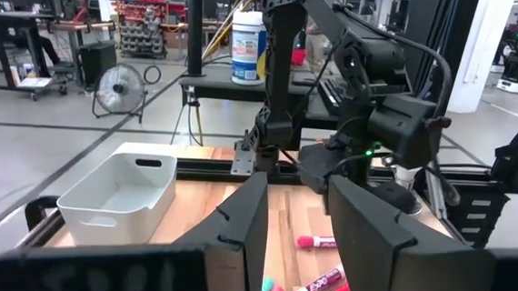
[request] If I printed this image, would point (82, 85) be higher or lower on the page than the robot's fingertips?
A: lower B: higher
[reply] B: higher
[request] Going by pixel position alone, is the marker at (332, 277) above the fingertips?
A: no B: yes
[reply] A: no
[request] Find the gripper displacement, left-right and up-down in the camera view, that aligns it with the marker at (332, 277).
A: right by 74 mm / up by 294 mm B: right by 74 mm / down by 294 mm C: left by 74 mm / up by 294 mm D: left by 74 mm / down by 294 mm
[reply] B: right by 74 mm / down by 294 mm
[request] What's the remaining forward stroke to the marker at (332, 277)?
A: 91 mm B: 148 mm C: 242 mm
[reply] C: 242 mm
